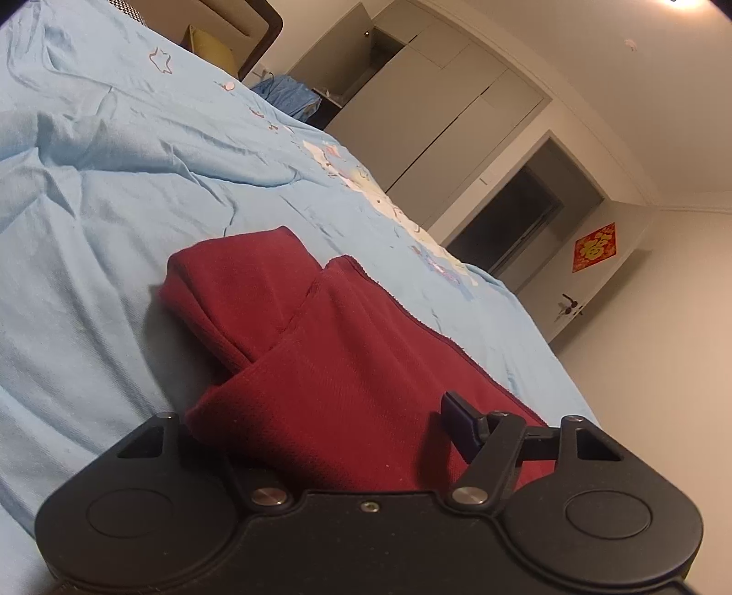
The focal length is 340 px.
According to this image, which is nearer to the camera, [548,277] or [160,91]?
[160,91]

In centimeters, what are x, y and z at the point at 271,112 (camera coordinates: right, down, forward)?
(-38.3, -75.2, 106.0)

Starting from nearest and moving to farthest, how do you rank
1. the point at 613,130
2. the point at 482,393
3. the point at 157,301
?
the point at 157,301 → the point at 482,393 → the point at 613,130

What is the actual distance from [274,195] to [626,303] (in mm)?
2724

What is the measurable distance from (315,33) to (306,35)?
0.336 feet

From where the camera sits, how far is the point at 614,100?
198.1cm

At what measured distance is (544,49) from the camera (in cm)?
213.9

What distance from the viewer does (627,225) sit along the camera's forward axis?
208.9cm

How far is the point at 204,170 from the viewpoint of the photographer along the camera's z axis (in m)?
0.238

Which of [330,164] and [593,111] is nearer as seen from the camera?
[330,164]

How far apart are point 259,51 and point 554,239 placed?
3.814 m

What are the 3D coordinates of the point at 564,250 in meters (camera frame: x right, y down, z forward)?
(1.707, -0.597, 2.717)

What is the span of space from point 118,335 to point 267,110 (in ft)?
4.053

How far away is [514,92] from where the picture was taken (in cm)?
248.2

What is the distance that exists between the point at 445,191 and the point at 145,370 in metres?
3.045

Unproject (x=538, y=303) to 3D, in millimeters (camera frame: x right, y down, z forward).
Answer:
(1341, -103, 2587)

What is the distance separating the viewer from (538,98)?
2453 millimetres

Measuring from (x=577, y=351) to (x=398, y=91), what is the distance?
2.711m

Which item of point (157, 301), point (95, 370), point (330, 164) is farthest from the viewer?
point (330, 164)

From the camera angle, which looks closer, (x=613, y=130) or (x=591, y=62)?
(x=591, y=62)

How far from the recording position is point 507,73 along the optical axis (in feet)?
7.990

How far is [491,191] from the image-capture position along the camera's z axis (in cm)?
278.3

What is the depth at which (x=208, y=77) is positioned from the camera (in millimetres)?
684
